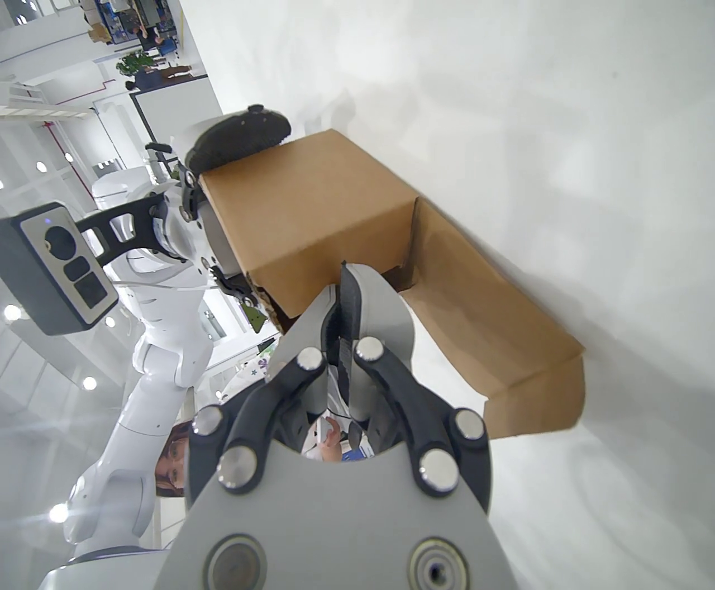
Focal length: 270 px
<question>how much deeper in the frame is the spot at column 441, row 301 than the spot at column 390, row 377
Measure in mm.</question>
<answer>60 mm</answer>
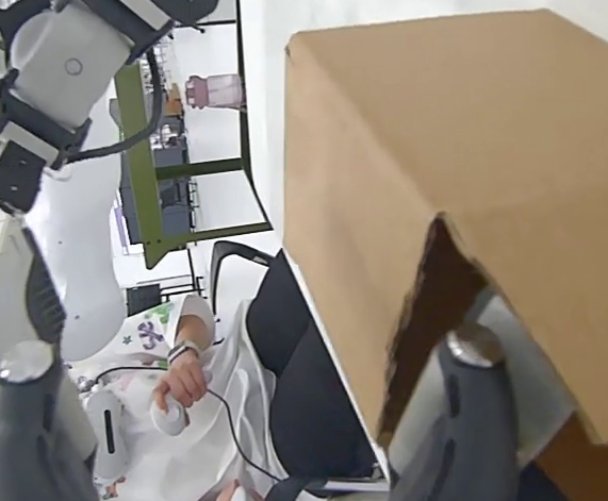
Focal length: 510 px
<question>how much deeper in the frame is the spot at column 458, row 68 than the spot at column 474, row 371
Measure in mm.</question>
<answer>32 mm</answer>
